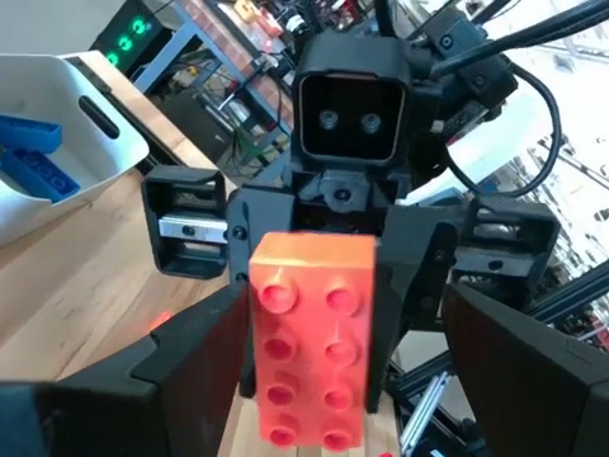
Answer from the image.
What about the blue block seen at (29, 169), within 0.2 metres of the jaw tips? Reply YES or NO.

NO

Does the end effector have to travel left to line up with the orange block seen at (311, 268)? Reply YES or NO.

YES

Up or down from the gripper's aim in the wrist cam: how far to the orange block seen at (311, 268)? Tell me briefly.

I'd say 0.008 metres up.

